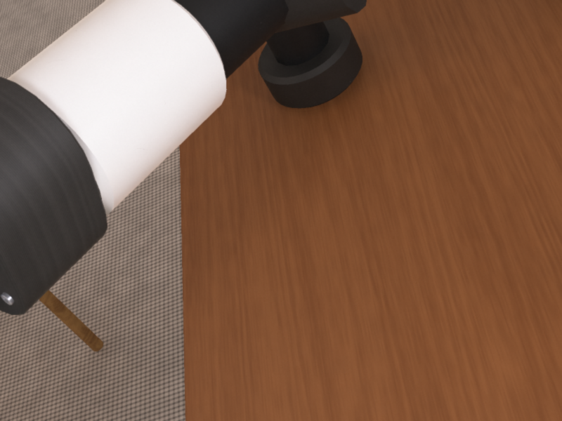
[request] depth from camera for the point at 114,215
[reply] It's roughly 223.5 cm from the lens.
[request] The point at 513,414 and the point at 276,66: which of them is farther from the lens?
[reply] It would be the point at 276,66.
[request] What's the depth to the point at 321,82?
[reply] Approximately 70.1 cm.
[request] For the point at 45,368 and the point at 315,67, which is farther from the camera?
[reply] The point at 45,368 sits farther back.
[request] How far away does the point at 414,99 sit from the point where this was shot?
[reply] Roughly 67.8 cm from the viewpoint.
[request] Please compute the straight-line distance between the point at 276,66 and the point at 315,67.
[reply] It's about 3.9 cm.
